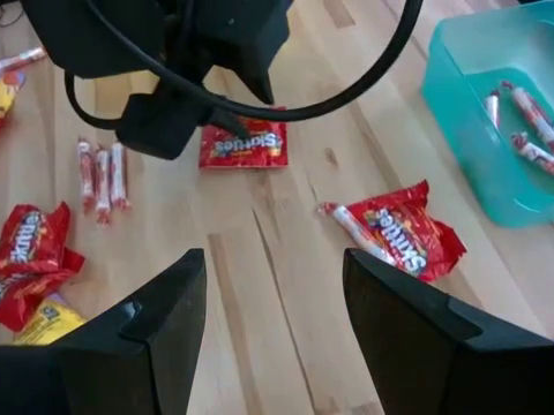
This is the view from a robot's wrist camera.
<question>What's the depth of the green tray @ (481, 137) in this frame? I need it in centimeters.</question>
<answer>30.2 centimeters</answer>
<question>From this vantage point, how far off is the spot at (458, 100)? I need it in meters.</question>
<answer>0.323 meters</answer>
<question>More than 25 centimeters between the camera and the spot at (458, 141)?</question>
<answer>yes</answer>
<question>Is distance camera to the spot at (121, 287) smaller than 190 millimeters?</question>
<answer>no</answer>
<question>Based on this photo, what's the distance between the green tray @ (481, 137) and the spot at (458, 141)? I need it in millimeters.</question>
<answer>36 millimeters</answer>
